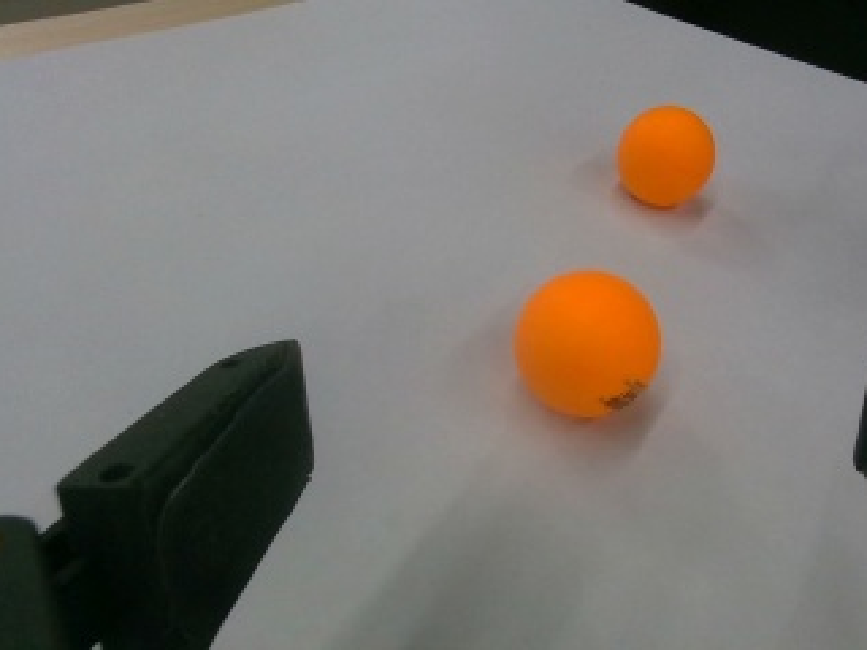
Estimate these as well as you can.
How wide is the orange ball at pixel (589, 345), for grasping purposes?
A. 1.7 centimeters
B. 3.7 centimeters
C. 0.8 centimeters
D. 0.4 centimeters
B
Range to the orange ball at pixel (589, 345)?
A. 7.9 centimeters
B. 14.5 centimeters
B
